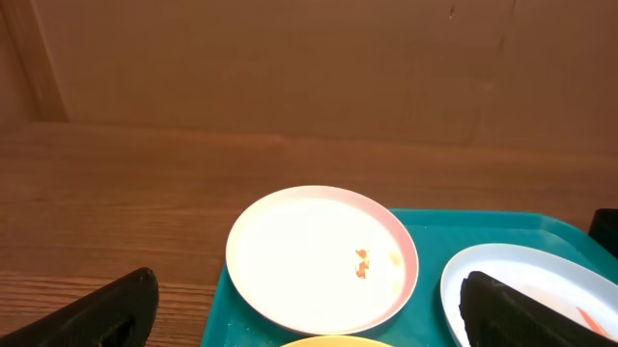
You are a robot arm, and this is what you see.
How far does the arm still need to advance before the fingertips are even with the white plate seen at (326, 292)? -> around 14.2 centimetres
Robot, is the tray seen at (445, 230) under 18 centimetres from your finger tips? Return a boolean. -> false
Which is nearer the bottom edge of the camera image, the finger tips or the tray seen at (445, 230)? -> the finger tips
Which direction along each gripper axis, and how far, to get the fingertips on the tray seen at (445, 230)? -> right 16.6 centimetres / down 15.9 centimetres / forward 24.5 centimetres
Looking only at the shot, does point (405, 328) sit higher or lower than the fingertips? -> lower
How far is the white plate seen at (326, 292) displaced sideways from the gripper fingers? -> right 1.6 centimetres
